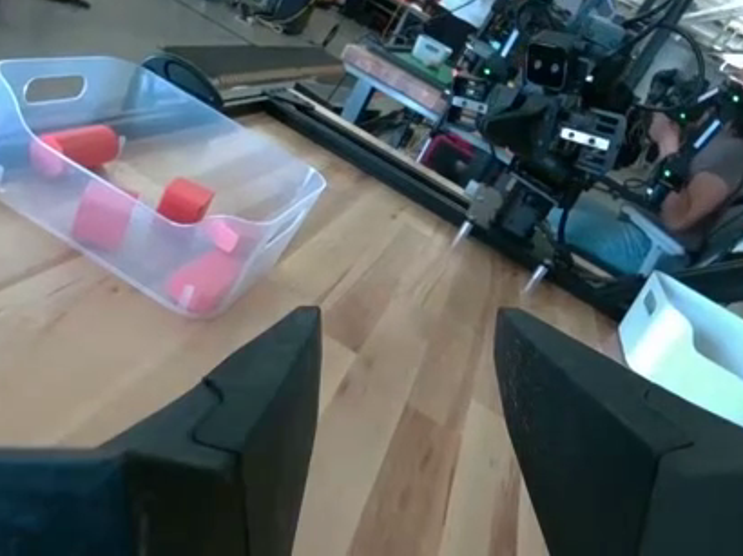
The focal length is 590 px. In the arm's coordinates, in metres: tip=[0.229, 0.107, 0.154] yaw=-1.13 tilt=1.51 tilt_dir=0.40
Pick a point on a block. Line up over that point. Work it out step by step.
Block: at (198, 287)
Where the gripper would land: below the picture
Offset right in the picture ≈ -0.050 m
Offset up in the picture ≈ 0.215 m
Picture right, in the arm's axes = (cos(yaw), sin(yaw)) = (cos(-1.13), sin(-1.13)) = (0.427, -0.904)
Picture up, in the arm's axes = (-sin(yaw), cos(yaw)) = (0.904, 0.427)
Move = offset right · picture right + offset up · picture up = -0.050 · (0.427, -0.904) + 0.215 · (0.904, 0.427) = (0.173, 0.137) m
Target = tip + move = (0.229, 0.107) + (0.173, 0.137) = (0.402, 0.244) m
Length of the move = √(0.173² + 0.137²) = 0.221 m
Lined up already (within 0.02 m)? 0.221 ≥ 0.02, so no
